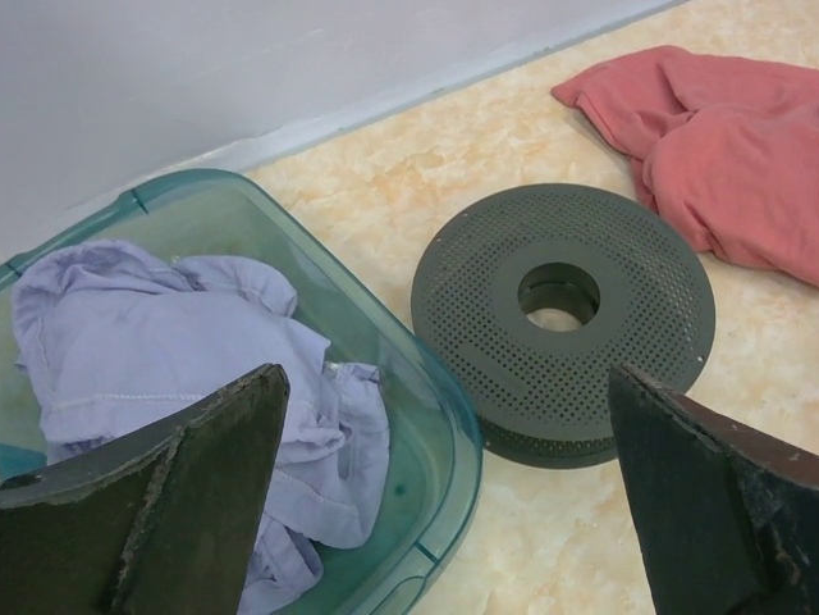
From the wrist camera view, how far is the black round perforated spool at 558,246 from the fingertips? approximately 26.2cm
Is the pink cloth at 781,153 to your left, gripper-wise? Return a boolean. false
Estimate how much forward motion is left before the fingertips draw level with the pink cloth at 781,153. approximately 28.7cm
